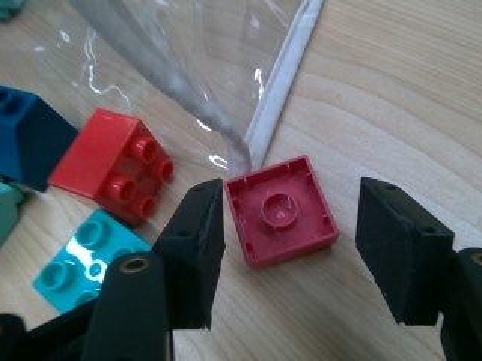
Give your best guess for how wide the red studded block @ 115,163 is. A rough figure will do. Something like 0.04 m.
Estimate the camera's range to the dark red block @ 282,209. A rough figure will do. I'd estimate 0.12 m.
